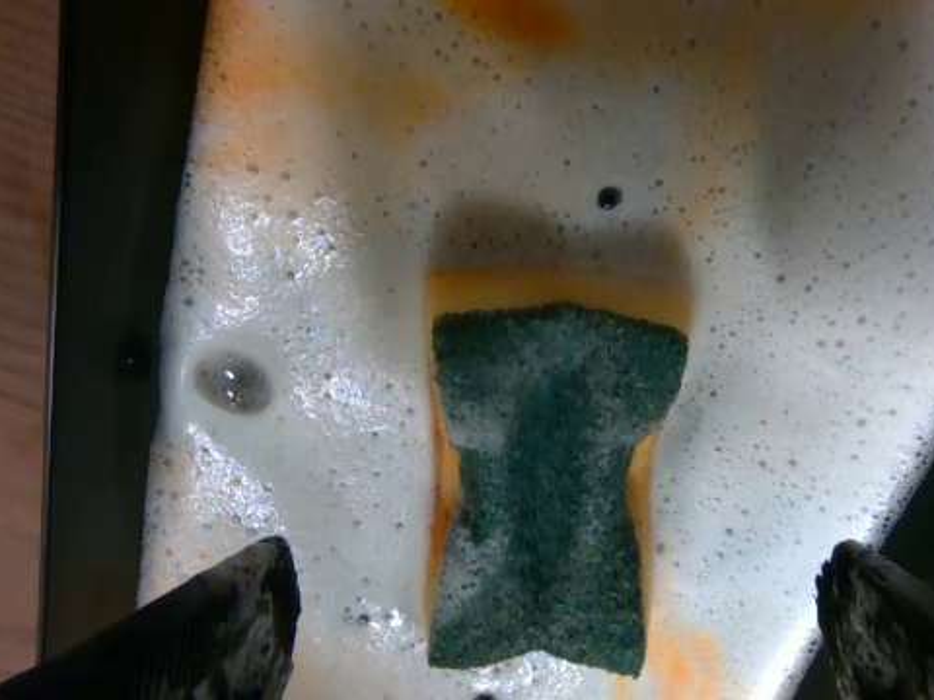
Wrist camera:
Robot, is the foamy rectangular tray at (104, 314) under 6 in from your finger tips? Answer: Yes.
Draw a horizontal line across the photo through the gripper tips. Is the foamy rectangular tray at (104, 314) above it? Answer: Yes.
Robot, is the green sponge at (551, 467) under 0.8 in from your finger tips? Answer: No.
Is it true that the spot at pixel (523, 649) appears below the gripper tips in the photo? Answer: Yes.
